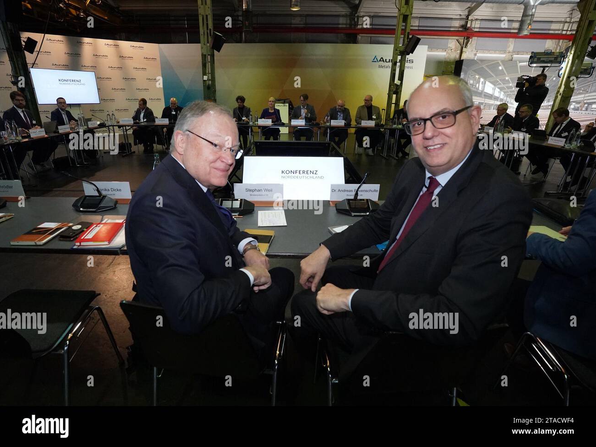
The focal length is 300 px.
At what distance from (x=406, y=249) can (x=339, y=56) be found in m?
11.5

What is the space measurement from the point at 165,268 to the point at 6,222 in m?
1.77

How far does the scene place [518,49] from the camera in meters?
10.8

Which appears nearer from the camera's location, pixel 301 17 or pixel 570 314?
pixel 570 314

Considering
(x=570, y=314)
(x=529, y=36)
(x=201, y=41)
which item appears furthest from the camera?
(x=529, y=36)

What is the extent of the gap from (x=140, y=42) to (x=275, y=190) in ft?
36.9

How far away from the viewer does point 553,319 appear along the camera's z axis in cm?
144

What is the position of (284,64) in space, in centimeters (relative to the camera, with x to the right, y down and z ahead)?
(-50, -591, 1111)

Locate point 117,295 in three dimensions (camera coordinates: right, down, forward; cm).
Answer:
(-159, 63, 265)

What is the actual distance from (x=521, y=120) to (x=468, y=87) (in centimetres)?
736

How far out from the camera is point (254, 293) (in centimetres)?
164

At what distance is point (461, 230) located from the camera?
115cm

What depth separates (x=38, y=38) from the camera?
8316 millimetres

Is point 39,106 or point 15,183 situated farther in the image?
point 39,106

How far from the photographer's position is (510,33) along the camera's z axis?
33.6 ft

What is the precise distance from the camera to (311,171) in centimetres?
268

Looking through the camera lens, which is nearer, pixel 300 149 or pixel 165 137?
pixel 300 149

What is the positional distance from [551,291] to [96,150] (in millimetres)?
9161

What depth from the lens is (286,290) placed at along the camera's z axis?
1.78 m

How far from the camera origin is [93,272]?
2986 millimetres

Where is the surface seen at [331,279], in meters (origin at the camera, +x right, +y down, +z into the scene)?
(0.20, 0.34, 1.81)

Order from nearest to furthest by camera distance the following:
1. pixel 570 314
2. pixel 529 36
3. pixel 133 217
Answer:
pixel 133 217 < pixel 570 314 < pixel 529 36

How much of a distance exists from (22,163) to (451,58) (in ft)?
43.7
